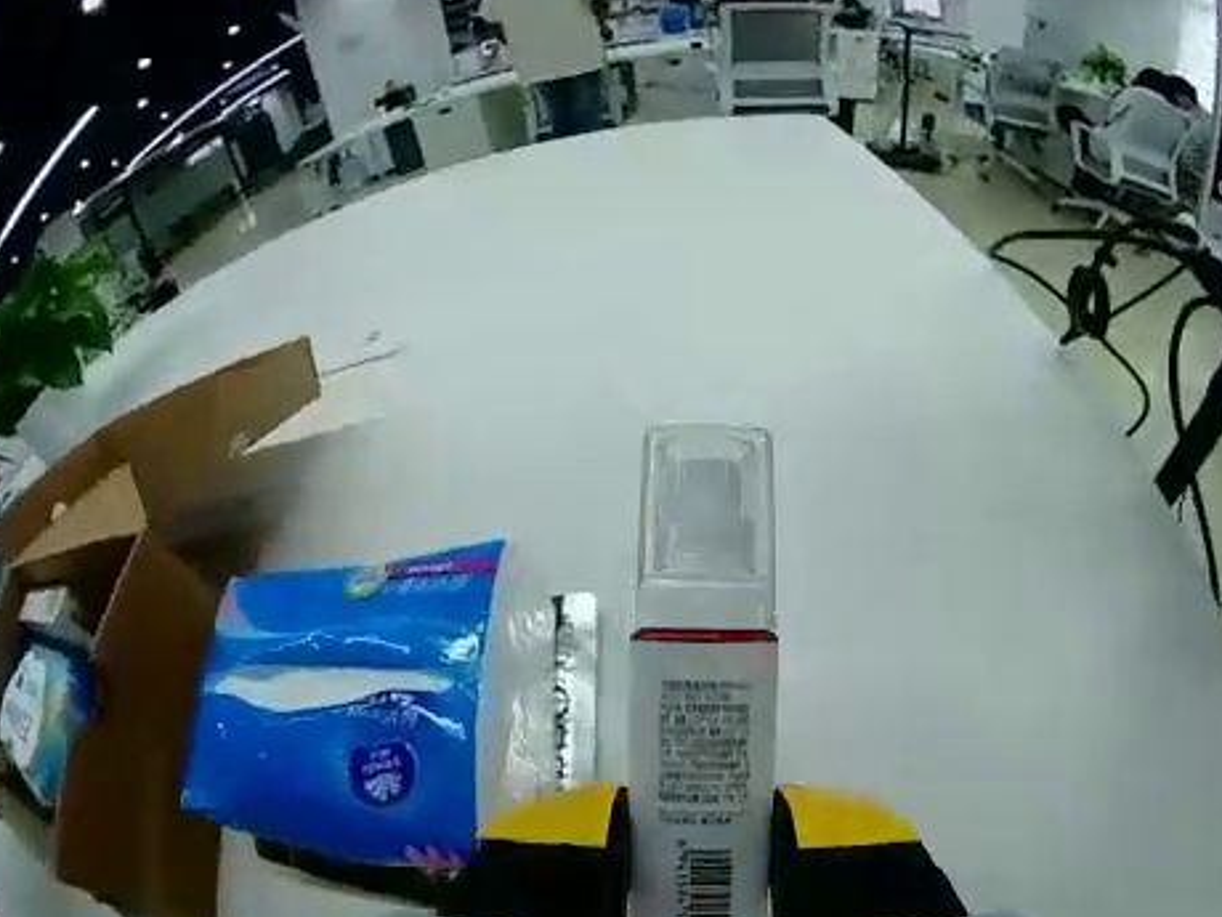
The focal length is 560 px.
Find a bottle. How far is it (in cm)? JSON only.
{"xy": [702, 647], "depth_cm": 9.8}
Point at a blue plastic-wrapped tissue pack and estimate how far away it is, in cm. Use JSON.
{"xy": [370, 705], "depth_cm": 12.9}
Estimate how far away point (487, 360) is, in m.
0.327
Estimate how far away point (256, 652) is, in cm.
14.4
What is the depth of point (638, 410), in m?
0.280
